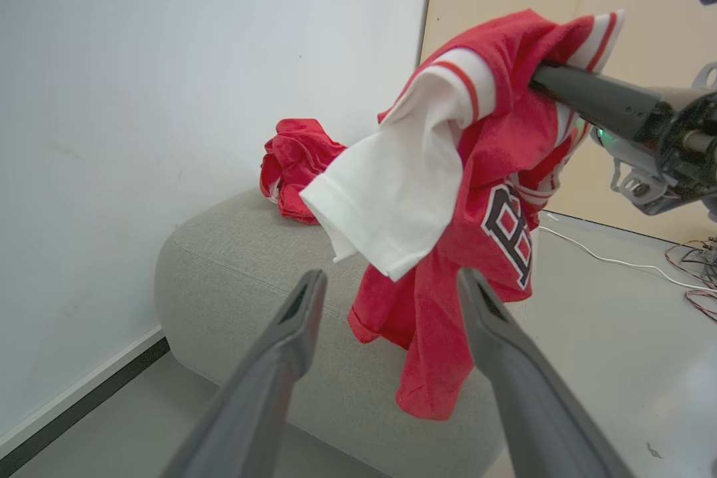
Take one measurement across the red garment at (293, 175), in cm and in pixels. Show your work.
Real span ≈ 14.1 cm
Edges: (280, 212), (315, 120)
Span in the image = √((315 - 280)² + (212 - 120)²) = 98 px
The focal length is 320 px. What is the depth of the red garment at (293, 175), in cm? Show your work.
Depth = focal length · real span / span in the image = 320 · 14.1 / 98 = 46.0 cm
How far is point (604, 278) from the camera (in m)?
1.13
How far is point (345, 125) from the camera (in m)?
1.08
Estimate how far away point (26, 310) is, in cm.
43.3
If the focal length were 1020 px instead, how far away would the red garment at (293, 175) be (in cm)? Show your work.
Depth = focal length · real span / span in the image = 1020 · 14.1 / 98 = 146.8 cm
